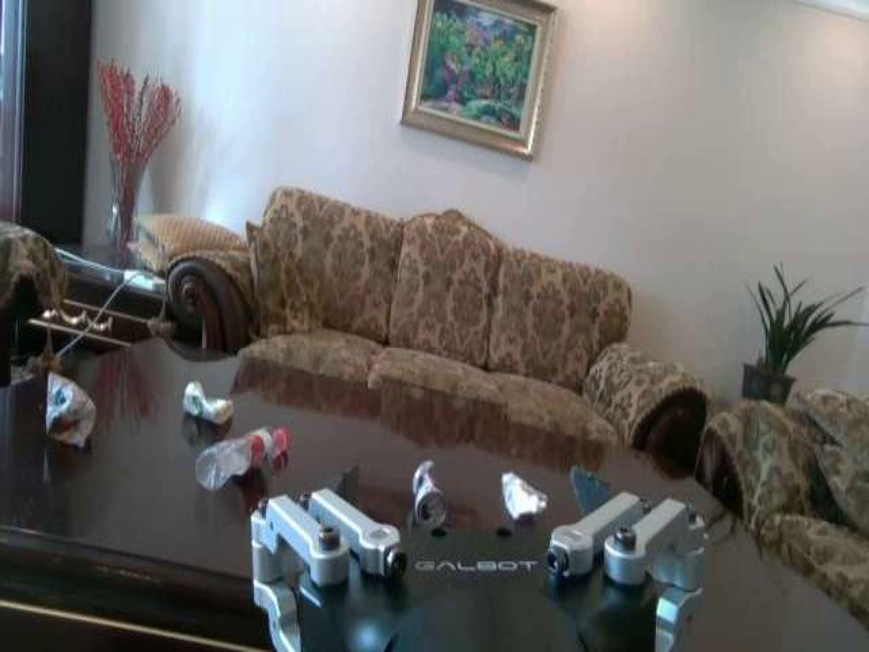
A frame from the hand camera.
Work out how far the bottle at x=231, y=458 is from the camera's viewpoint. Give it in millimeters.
739 mm.
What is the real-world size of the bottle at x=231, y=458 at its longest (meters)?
0.194 m.
